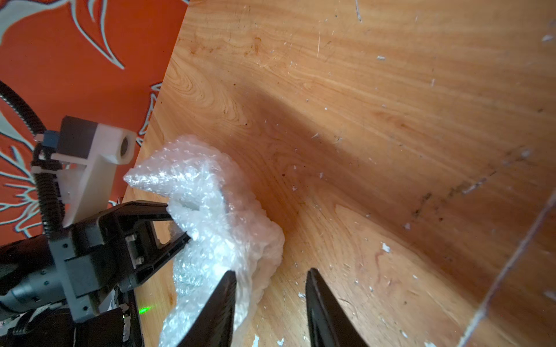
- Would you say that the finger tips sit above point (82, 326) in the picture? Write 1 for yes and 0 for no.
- 1
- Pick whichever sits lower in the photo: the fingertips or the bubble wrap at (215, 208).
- the fingertips
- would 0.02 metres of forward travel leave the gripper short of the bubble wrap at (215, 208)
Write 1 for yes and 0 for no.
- 1
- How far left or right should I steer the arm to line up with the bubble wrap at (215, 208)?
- left: 1.6 inches
